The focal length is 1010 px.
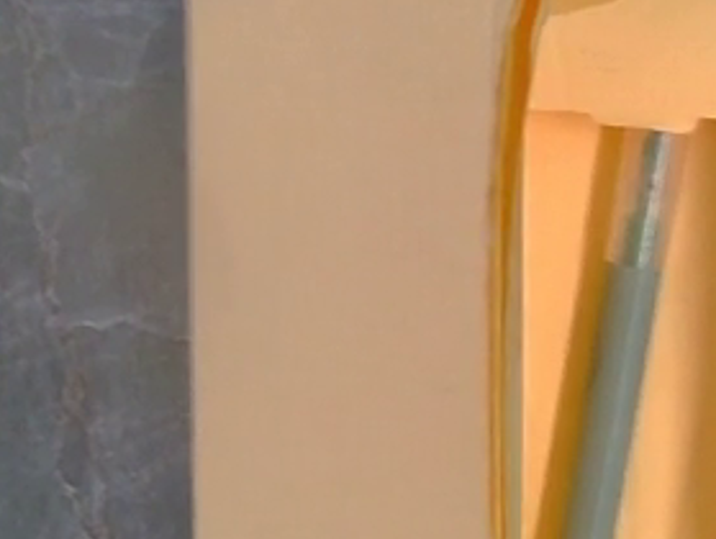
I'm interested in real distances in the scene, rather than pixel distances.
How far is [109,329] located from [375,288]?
0.109m

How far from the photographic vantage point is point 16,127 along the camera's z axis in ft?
0.786

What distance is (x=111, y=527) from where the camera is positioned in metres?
0.242

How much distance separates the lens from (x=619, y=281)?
19.3 cm

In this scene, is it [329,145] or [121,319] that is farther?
[121,319]

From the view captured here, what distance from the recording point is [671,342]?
7.64 inches

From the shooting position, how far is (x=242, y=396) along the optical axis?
170 mm

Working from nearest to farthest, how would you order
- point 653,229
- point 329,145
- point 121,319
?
point 329,145 → point 653,229 → point 121,319

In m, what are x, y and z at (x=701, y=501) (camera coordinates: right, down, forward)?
(0.069, 0.047, 0.195)

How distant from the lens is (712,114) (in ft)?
0.587

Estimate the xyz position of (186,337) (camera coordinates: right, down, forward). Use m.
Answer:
(-0.038, 0.015, 0.232)

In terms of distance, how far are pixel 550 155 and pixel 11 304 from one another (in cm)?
13.1

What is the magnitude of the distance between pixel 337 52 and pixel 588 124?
0.062 metres

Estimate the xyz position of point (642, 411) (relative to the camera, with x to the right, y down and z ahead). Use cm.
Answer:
(5.7, 2.9, 19.7)

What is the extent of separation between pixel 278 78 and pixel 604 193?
70 mm

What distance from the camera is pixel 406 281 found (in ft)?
0.461

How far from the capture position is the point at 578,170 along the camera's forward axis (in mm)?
193

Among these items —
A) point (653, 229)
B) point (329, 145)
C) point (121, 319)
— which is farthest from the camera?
point (121, 319)

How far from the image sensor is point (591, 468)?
19.6 centimetres

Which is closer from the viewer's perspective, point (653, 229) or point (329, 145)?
point (329, 145)

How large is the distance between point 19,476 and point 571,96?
0.516 ft
